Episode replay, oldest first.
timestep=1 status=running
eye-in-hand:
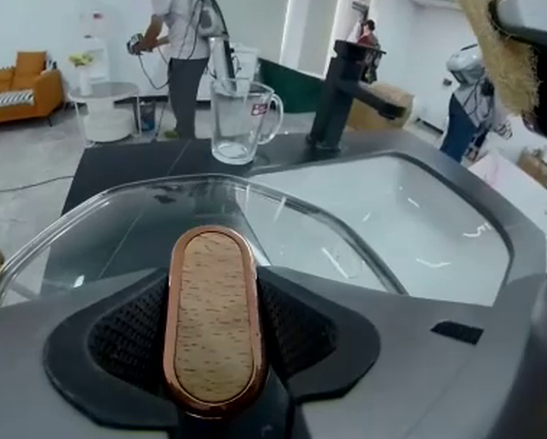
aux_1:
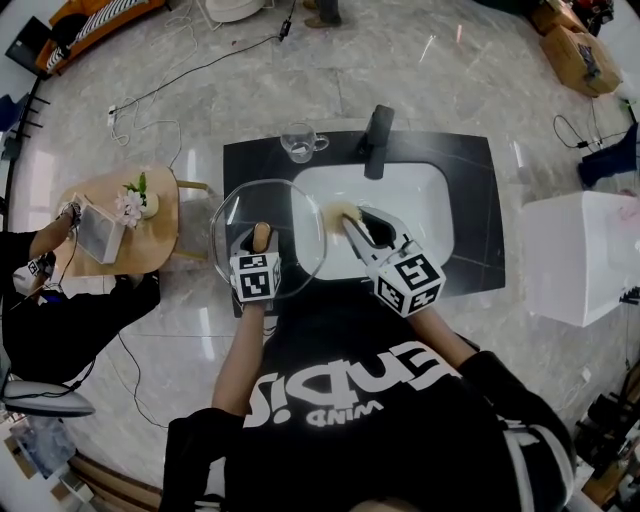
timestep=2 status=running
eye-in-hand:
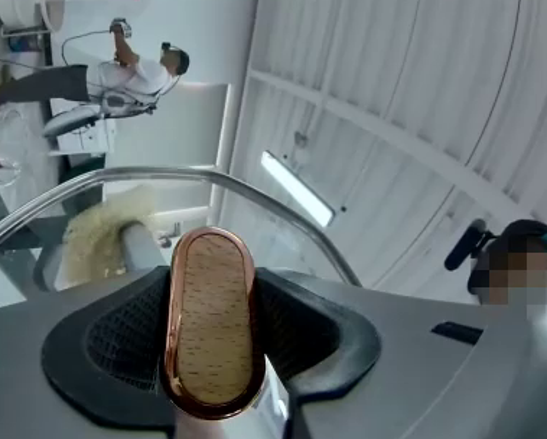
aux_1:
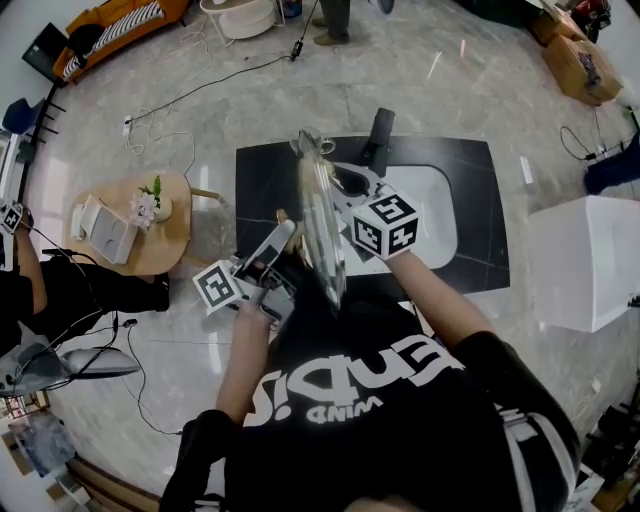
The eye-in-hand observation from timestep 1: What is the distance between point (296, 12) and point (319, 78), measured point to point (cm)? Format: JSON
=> {"estimate_cm": 107}
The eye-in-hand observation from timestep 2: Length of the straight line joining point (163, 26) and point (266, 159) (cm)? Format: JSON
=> {"estimate_cm": 204}
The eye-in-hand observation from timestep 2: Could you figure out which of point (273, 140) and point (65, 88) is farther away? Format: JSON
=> {"estimate": "point (273, 140)"}
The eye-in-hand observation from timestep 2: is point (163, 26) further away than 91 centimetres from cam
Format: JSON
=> {"estimate": true}
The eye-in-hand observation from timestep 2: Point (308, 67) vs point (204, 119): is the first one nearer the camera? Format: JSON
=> {"estimate": true}
